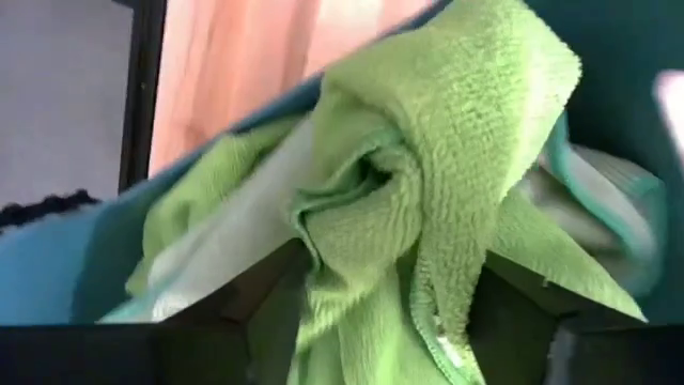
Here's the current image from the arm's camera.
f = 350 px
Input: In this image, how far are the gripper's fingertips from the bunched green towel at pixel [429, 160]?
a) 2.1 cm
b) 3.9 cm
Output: b)
